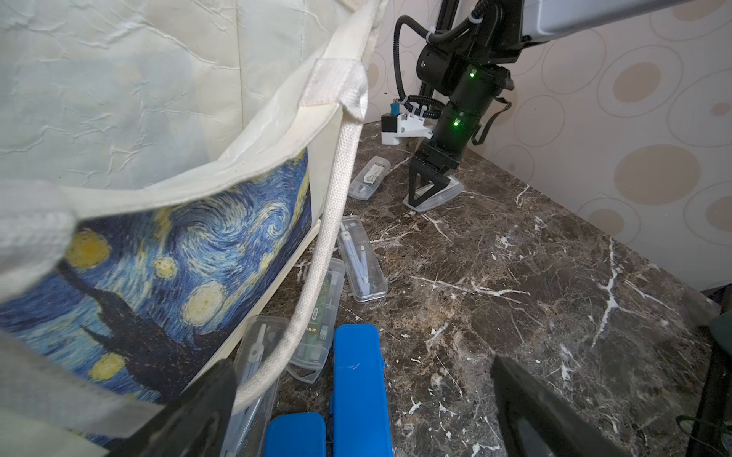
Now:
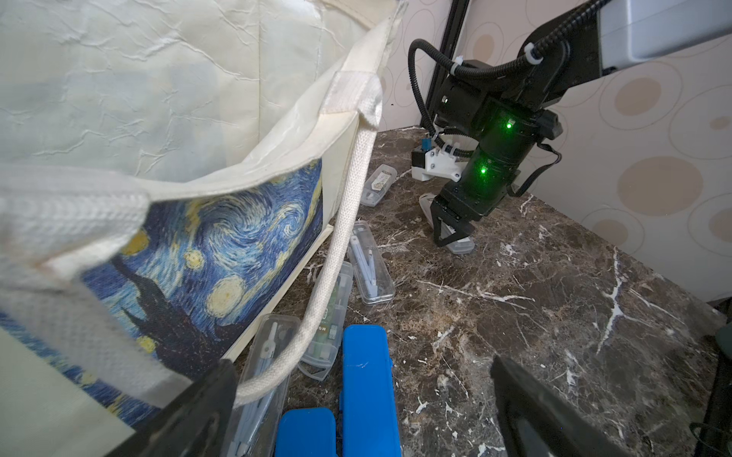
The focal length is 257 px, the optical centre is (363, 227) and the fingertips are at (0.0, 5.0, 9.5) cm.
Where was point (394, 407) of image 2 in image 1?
[386, 408]
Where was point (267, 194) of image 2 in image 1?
[248, 193]
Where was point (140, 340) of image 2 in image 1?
[105, 357]
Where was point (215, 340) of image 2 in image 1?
[195, 350]
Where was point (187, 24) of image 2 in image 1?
[153, 7]
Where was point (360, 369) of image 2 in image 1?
[351, 371]
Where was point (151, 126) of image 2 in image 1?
[121, 120]
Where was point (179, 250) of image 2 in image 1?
[147, 258]
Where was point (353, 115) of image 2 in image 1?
[334, 108]
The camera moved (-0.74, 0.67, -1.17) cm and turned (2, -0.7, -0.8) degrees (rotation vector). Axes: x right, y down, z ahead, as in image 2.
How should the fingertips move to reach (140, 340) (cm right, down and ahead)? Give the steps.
In image 1: (105, 357)
Lens distortion: small
With the camera's turn undone = (105, 357) rotated by (-2, 0.7, 0.8) degrees = (105, 363)
Shift in x = 105 − 140 = -35 px
Pixels from centre = 105 − 363 = -258 px
Depth = (focal length × move right − pixels from centre × move ahead) / shift = (257 × (-0.74) − (-258) × (-1.17)) / (-35) = (-190.18 − 301.86) / (-35) = -492.04 / (-35) = 14.1 cm
Right of the camera ≈ -12.3 cm
Down from the camera ≈ 5.8 cm
Offset = (right, down, depth) − fingertips = (-12.3, 5.8, 14.1) − (0.0, 5.0, 9.5) = (-12.3, 0.8, 4.6) cm
Would the fingertips close on that exact spot? no
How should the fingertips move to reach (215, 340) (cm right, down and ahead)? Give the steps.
In image 1: (195, 350)
Lens distortion: small
With the camera's turn undone = (195, 350) rotated by (-2, 0.7, 0.8) degrees = (195, 358)
Shift in x = 195 − 215 = -20 px
Pixels from centre = 195 − 363 = -168 px
Depth = (focal length × move right − pixels from centre × move ahead) / shift = (257 × (-0.74) − (-168) × (-1.17)) / (-20) = (-190.18 − 196.56) / (-20) = -386.74 / (-20) = 19.3 cm
Right of the camera ≈ -11.1 cm
Down from the camera ≈ 8.0 cm
Offset = (right, down, depth) − fingertips = (-11.1, 8.0, 19.3) − (0.0, 5.0, 9.5) = (-11.1, 3.0, 9.8) cm
Would the fingertips close on that exact spot? no
